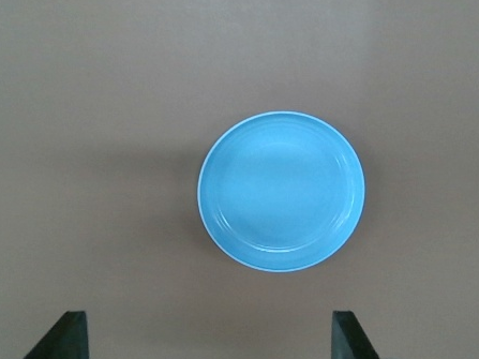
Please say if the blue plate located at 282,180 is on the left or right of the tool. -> right
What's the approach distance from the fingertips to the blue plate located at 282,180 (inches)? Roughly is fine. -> 14 inches
